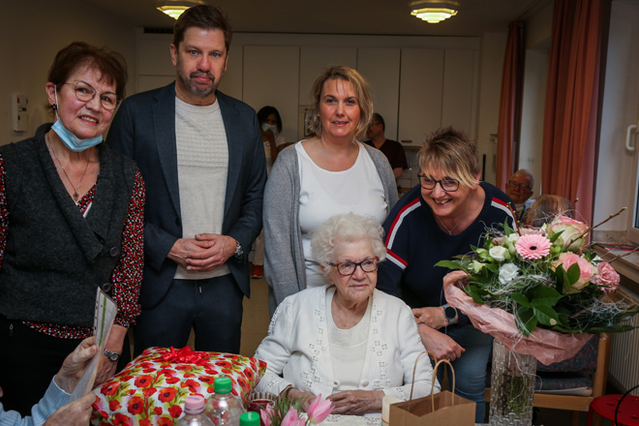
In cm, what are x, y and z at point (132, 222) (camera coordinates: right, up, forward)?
(-61, -3, 186)

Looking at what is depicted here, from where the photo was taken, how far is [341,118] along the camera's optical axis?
2.24m

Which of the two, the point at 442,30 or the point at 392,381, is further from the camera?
the point at 442,30

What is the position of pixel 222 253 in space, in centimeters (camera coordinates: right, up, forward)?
(-35, -14, 206)

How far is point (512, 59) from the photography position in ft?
19.8

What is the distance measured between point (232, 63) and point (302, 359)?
20.5 ft

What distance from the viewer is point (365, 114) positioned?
231 centimetres

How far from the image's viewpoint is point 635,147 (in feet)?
12.1

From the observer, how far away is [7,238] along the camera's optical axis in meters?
1.65

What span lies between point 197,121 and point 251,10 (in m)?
4.41

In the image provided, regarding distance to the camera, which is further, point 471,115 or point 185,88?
point 471,115

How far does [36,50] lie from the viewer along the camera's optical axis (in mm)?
5363

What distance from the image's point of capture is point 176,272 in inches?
82.9

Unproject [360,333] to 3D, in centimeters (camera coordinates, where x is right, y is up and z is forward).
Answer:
(14, -40, 192)

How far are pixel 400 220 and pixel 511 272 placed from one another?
83 centimetres

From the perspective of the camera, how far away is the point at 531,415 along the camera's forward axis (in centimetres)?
141

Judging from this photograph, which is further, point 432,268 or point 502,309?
point 432,268

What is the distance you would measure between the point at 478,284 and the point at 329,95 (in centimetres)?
113

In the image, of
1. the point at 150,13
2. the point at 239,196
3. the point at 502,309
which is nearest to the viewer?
the point at 502,309

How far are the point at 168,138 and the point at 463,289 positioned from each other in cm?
119

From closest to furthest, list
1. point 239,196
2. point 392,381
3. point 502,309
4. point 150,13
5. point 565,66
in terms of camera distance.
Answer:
point 502,309, point 392,381, point 239,196, point 565,66, point 150,13

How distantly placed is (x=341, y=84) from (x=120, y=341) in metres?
1.23

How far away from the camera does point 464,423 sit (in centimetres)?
120
